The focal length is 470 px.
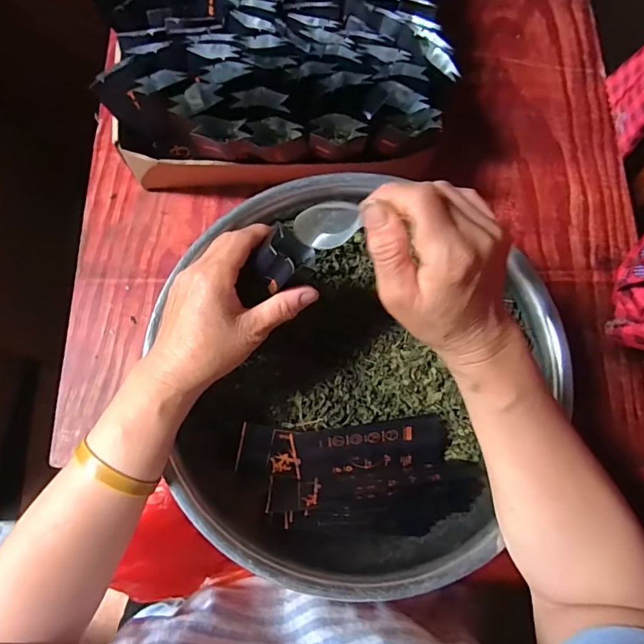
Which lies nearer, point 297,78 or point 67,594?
point 67,594

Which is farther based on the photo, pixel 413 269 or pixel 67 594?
pixel 67 594

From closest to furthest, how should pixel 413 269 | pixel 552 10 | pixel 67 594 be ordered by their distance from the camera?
pixel 413 269 → pixel 67 594 → pixel 552 10

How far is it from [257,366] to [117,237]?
0.767ft

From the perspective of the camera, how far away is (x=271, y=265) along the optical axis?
34.6 centimetres

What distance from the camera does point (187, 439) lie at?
16.86 inches

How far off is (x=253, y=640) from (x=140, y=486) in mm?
132

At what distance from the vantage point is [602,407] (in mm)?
474

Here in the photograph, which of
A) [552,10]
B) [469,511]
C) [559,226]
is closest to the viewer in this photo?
[469,511]

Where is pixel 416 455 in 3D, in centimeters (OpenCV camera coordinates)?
(8.5, 12.1, 42.9)

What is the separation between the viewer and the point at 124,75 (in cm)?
42.9

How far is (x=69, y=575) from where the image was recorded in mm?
317

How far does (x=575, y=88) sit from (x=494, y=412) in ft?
1.540

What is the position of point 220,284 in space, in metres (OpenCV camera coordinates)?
(-0.071, -0.027, 0.331)

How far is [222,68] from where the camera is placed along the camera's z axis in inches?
16.75

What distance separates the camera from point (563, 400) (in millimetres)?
385

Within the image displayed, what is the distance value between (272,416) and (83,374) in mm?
208

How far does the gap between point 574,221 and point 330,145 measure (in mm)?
292

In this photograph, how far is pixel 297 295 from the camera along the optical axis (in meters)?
0.351

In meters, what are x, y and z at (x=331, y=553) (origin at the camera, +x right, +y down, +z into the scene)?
(0.007, 0.187, 0.384)

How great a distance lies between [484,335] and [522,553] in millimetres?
156

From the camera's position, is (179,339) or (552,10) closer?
(179,339)

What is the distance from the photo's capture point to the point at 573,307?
50.4 cm
